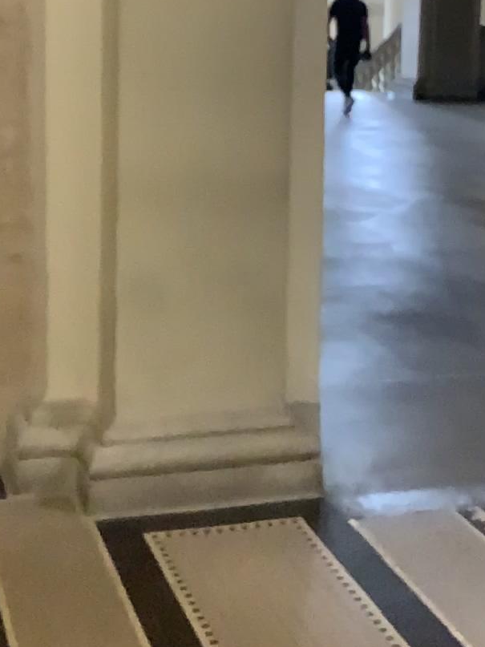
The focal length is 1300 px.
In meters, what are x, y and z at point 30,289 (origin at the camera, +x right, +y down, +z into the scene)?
(-0.66, -0.10, 4.08)

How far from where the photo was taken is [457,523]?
3.92m

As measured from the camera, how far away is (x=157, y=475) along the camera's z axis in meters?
3.97

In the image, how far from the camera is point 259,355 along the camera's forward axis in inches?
163

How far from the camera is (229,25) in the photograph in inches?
148

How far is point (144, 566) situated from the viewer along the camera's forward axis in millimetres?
3604

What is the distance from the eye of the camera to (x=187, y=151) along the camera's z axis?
3.80 metres

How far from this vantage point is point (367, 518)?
3.96 m

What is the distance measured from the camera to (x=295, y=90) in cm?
405

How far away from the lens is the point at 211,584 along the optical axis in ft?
11.5
